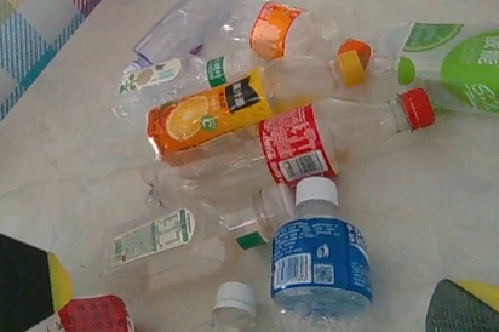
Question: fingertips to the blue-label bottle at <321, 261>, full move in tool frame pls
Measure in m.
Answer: right: 0.083m, down: 0.132m, forward: 0.162m

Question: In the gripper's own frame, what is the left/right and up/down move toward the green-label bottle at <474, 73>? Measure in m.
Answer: right: 0.200m, down: 0.038m

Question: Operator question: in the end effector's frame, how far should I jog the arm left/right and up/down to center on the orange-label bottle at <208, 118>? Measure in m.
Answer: right: 0.019m, down: 0.111m

